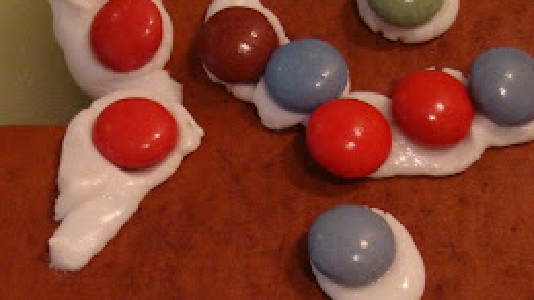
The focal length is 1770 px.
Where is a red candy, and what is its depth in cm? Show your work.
Location: (134, 132)
Edge pixels: (95, 134), (177, 132)
Size in the image = √((177 − 95)² + (134 − 132)²) = 82 px
Actual size ≈ 1.4 cm
Depth = focal length × actual size ÷ size in the image = 1770 × 1.4 ÷ 82 = 30.2 cm
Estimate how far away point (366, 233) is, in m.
0.292
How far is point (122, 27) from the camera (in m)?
0.319
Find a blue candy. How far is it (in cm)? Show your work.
Location: (352, 245)
Edge pixels: (311, 233), (393, 257)
Size in the image = √((393 − 311)² + (257 − 233)²) = 85 px
Actual size ≈ 1.4 cm
Depth = focal length × actual size ÷ size in the image = 1770 × 1.4 ÷ 85 = 29.2 cm
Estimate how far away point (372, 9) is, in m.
0.314
